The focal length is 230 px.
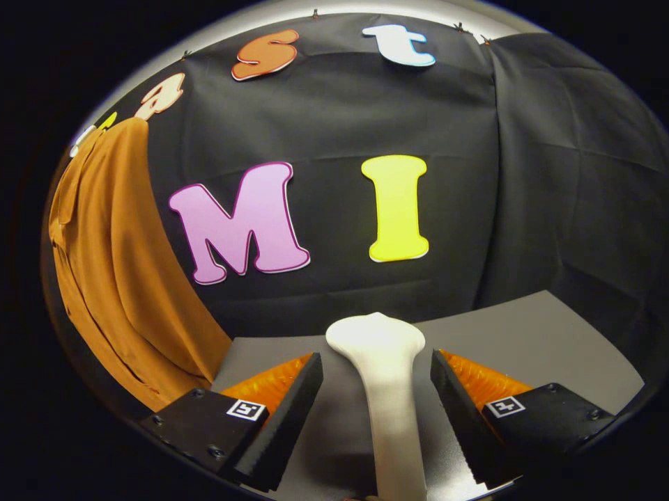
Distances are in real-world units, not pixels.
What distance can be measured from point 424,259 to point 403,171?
1.012 feet

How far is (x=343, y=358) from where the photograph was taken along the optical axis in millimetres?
247

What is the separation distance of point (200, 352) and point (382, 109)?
69.0 cm

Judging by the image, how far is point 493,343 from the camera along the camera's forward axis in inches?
8.15

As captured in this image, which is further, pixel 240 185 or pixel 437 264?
pixel 437 264

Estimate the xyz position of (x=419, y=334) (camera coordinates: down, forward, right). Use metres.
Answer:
(0.111, 0.232, 0.095)

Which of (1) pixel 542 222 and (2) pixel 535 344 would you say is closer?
(2) pixel 535 344

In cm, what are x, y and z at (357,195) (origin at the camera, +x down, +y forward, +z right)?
(-16.3, 57.5, 5.7)

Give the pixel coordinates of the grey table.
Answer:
(540,335)

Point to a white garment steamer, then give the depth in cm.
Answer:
[387,396], 16.3 cm

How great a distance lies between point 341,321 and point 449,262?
0.536m

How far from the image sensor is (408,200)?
58.2 centimetres

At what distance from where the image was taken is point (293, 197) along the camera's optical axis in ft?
1.866

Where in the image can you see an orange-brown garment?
(115, 278)

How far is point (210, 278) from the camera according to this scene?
62.7cm

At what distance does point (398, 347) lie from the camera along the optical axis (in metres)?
0.212

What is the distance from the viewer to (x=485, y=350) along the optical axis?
0.665ft

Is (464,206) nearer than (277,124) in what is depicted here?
No

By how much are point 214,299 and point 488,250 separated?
0.946 metres

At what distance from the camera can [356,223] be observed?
0.602 metres
